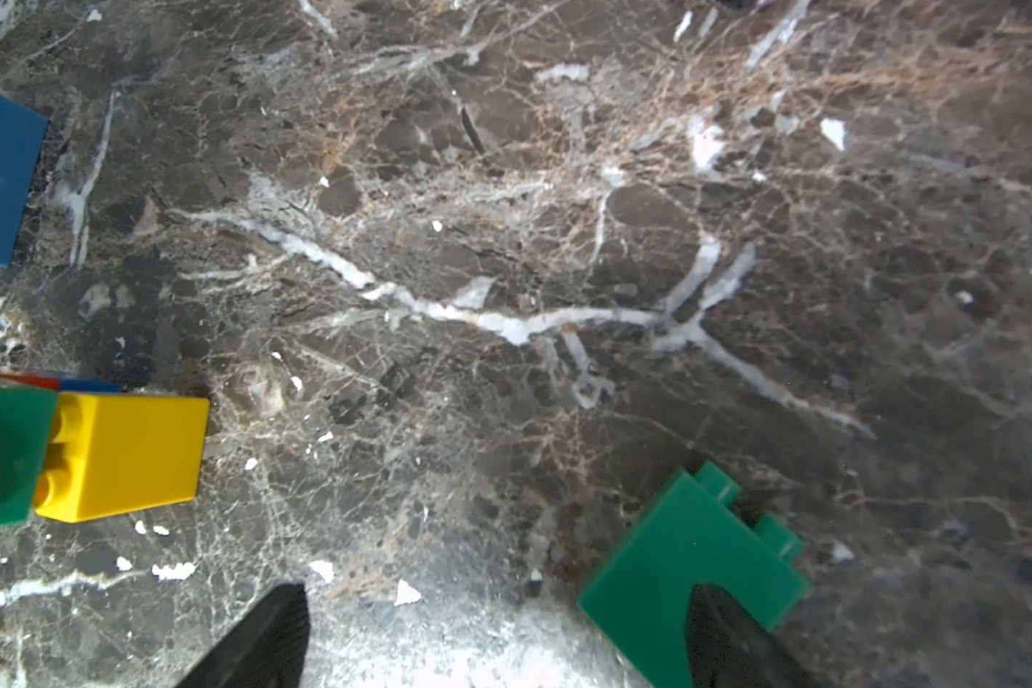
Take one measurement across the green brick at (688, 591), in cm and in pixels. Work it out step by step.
Physical size ≈ 3.9 cm
Edge pixels: (628, 659), (748, 526)
Apparent size = sqrt((748 - 628)^2 + (659 - 526)^2) = 179 px
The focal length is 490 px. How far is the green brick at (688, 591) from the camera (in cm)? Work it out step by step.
Depth = focal length * physical size / apparent size = 490 * 3.9 / 179 = 10.7 cm
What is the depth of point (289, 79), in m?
0.180
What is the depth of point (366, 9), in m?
0.174
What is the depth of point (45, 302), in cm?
20.0
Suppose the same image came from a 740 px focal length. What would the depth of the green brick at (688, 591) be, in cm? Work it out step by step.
Depth = focal length * physical size / apparent size = 740 * 3.9 / 179 = 16.1 cm
